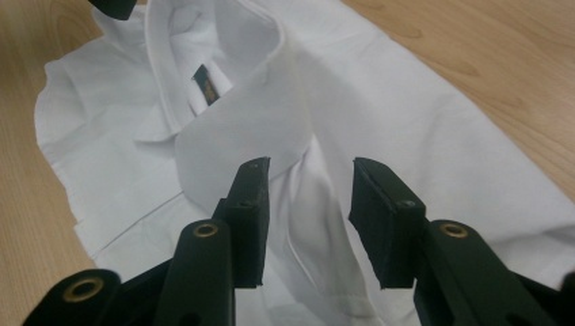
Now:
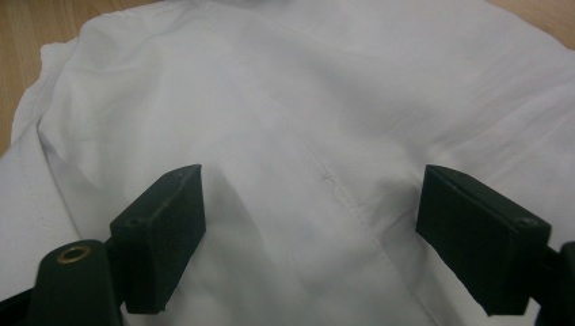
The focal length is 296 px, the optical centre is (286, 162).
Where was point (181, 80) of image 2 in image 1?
[133, 80]
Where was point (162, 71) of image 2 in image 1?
[120, 76]
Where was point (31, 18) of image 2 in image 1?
[35, 50]
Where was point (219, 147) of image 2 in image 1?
[156, 119]
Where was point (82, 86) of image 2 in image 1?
[73, 92]
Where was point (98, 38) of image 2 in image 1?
[79, 59]
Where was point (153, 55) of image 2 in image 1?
[115, 65]
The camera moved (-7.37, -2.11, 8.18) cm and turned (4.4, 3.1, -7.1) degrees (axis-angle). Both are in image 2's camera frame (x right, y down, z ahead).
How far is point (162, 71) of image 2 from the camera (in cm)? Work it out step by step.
Same point in image 1: (120, 76)
Lens distortion: small
With the camera's turn undone = (120, 76) rotated by (-4.4, -3.1, 7.1) degrees = (113, 77)
Disparity in x = 113 - 162 = -49 px
Pixels from centre = 113 - 286 = -173 px
Depth = (focal length · move right - pixels from centre · move ahead) / disparity = (296 · (-7.37) - (-173) · 8.18) / (-49) = (-2181.52 - (-1415.14)) / (-49) = -766.38 / (-49) = 15.6 cm
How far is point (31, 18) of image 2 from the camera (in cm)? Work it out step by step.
Same point in image 1: (35, 50)
Lens distortion: small
With the camera's turn undone = (35, 50) rotated by (-4.4, -3.1, 7.1) degrees = (29, 39)
Disparity in y = 39 - 18 = 21 px
Pixels from centre = 39 - 162 = -123 px
Depth = (focal length · move down - pixels from centre · move ahead) / disparity = (296 · (-2.11) - (-123) · 8.18) / 21 = (-624.56 - (-1006.14)) / 21 = 381.58 / 21 = 18.2 cm
